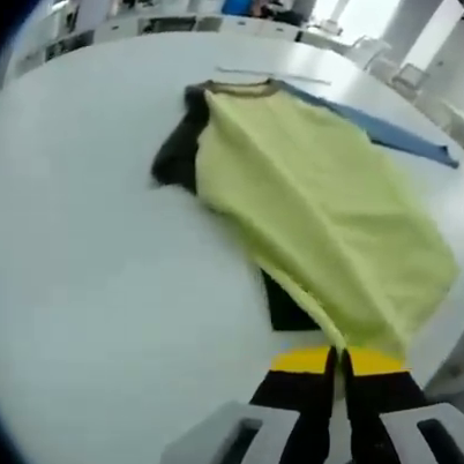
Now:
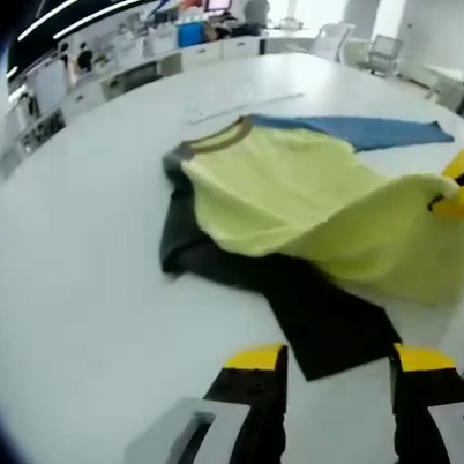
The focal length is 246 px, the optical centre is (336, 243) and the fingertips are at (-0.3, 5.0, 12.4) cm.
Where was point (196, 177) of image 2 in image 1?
[216, 108]
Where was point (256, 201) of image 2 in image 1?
[263, 145]
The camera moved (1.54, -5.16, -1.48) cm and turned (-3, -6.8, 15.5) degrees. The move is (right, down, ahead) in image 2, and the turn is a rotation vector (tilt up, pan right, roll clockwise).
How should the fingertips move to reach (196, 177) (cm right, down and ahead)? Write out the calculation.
Same point in image 1: (216, 108)
Lens distortion: too large to triangulate
Estimated depth ≈ 24.2 cm
Right of the camera ≈ -16.1 cm
Down from the camera ≈ -7.6 cm
Offset = (right, down, depth) - fingertips = (-16.1, -7.6, 24.2) - (-0.3, 5.0, 12.4) = (-15.8, -12.6, 11.8) cm
Between the fingers? no
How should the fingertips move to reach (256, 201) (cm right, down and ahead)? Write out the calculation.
Same point in image 1: (263, 145)
Lens distortion: too large to triangulate
Estimated depth ≈ 26.8 cm
Right of the camera ≈ -9.1 cm
Down from the camera ≈ -4.8 cm
Offset = (right, down, depth) - fingertips = (-9.1, -4.8, 26.8) - (-0.3, 5.0, 12.4) = (-8.8, -9.8, 14.4) cm
Between the fingers? no
